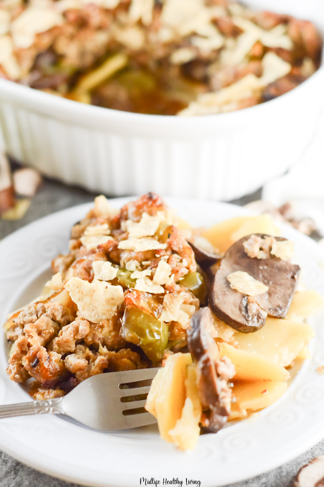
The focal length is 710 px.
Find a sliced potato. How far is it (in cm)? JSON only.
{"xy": [172, 393], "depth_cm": 26.0}
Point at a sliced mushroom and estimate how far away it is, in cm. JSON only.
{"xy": [210, 371], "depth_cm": 25.0}
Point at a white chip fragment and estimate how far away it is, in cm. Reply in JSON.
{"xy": [95, 298], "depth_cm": 28.3}
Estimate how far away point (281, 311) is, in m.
0.292
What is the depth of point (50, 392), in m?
0.278
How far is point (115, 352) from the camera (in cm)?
28.5
